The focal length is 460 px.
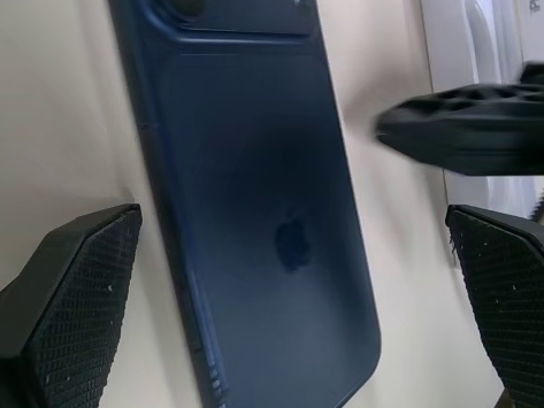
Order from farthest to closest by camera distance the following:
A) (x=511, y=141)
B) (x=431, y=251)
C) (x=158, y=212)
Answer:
(x=431, y=251), (x=511, y=141), (x=158, y=212)

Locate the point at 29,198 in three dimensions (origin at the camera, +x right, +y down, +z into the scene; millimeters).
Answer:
(-48, -1, 88)

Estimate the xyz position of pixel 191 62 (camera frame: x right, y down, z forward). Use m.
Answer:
(-0.020, -0.035, 0.109)

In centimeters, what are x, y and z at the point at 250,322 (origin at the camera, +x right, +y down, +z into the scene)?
(-0.6, 3.1, 12.0)

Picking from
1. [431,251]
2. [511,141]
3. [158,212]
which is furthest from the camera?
[431,251]

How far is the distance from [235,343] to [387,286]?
97 millimetres

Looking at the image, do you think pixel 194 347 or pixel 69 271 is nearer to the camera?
pixel 69 271

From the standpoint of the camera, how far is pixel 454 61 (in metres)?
0.23

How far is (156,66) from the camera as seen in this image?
4.04 inches

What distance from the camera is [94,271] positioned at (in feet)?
0.24

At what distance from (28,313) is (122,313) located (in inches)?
1.24

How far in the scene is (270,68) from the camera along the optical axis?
130mm

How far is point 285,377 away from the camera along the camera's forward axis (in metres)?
0.13

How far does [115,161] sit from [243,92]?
1.56 inches

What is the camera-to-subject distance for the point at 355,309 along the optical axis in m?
0.16

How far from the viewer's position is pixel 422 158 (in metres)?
0.16

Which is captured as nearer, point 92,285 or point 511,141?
point 92,285

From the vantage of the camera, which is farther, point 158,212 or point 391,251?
point 391,251

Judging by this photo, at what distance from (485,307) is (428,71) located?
17.8 cm

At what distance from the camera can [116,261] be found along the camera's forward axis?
85mm

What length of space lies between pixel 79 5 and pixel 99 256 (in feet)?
0.19

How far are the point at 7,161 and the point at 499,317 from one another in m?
0.10

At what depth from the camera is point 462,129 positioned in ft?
0.51
